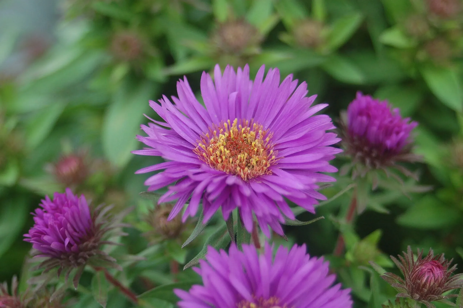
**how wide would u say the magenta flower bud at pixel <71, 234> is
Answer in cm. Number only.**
1.5

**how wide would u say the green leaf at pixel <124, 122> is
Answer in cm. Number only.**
1.0

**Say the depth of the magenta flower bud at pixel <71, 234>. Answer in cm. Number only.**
10.3

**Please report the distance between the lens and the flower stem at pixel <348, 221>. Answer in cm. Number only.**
12.8

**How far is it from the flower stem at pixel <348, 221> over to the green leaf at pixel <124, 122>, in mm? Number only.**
72

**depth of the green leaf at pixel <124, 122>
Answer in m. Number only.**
0.166

